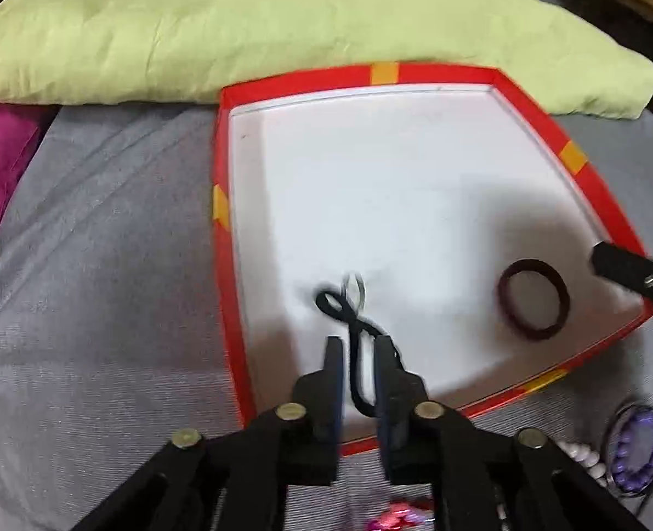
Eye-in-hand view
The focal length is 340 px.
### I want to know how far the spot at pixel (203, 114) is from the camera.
10.3 inches

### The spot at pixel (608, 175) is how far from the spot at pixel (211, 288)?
14.5 inches

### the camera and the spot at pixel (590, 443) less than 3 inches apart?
no

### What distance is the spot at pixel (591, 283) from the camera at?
6.8 inches

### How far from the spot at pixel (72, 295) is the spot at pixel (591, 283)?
13.6 inches

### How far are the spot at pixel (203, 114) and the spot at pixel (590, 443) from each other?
14.7 inches

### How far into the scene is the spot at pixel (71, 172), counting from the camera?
9.1 inches

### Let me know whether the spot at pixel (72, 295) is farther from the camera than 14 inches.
no

